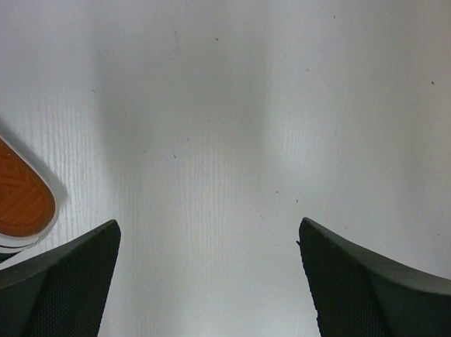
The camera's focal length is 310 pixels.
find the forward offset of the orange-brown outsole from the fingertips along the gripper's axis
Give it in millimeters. 50
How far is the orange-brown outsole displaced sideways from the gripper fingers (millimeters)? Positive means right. -143
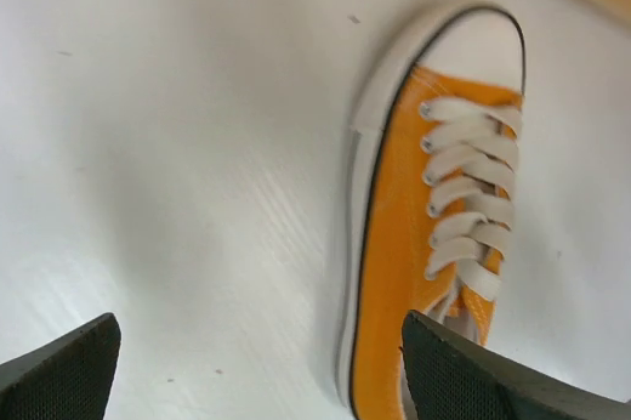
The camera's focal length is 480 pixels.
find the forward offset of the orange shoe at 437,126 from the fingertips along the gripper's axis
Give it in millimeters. 126
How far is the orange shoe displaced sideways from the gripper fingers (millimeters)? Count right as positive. 91
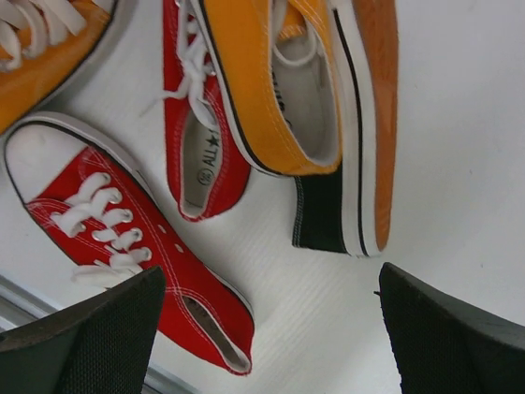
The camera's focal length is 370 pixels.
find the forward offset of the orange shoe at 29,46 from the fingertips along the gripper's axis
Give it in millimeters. 150
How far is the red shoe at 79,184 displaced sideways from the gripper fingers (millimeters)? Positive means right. -140
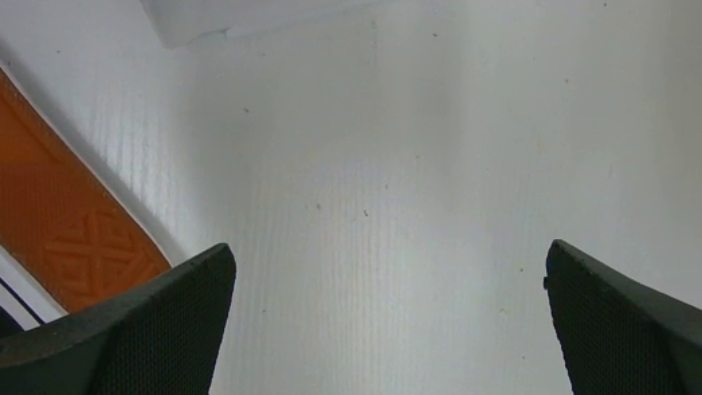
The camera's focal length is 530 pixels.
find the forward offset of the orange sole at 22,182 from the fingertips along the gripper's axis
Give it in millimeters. 57
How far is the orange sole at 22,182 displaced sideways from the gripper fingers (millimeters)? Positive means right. -149
